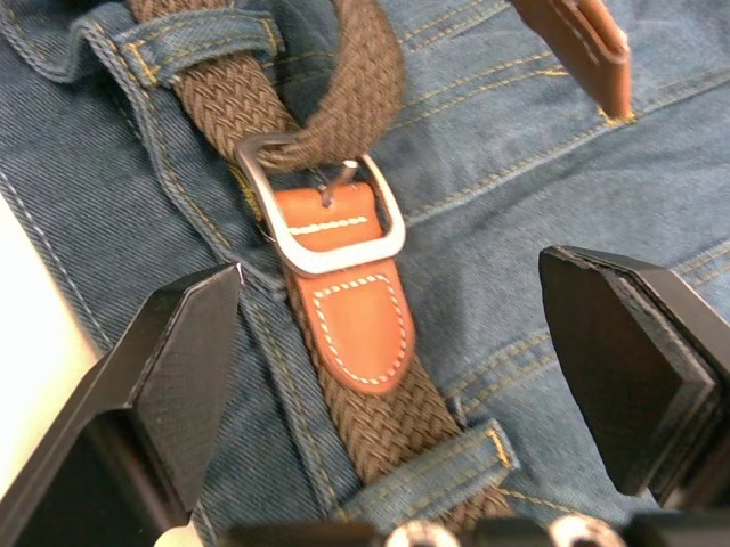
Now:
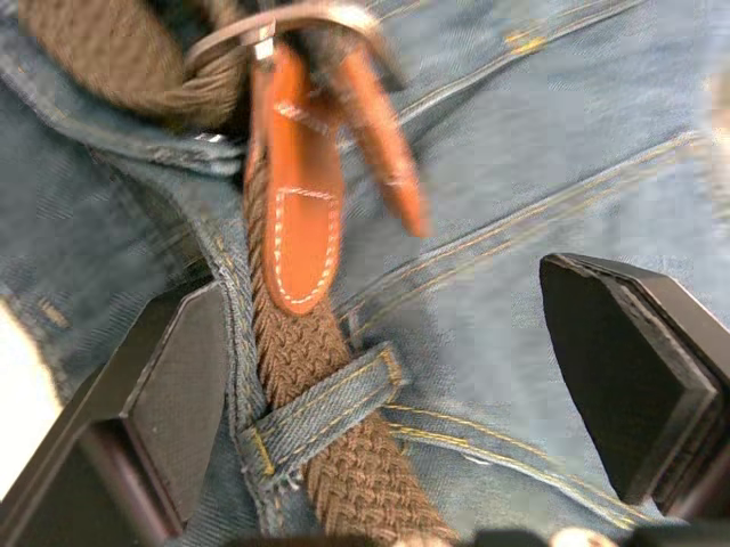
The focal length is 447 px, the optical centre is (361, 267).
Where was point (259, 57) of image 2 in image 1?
moved
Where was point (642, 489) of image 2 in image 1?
on the gripper
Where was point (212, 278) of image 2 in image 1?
on the gripper
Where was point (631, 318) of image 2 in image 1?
on the gripper
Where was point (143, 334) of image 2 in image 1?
on the gripper
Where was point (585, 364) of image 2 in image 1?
on the gripper
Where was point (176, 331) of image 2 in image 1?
on the gripper
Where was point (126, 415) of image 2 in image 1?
on the gripper
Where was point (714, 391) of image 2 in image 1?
on the gripper
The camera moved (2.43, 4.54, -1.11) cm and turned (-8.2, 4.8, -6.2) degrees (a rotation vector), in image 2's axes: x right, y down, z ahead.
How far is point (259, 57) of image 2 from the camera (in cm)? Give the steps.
Match in image 1: it moved, so can't triangulate
Estimated depth ≈ 8.6 cm
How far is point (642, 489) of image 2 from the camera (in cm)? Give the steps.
Match in image 1: it moves with the camera, so can't triangulate
Estimated depth ≈ 7.0 cm
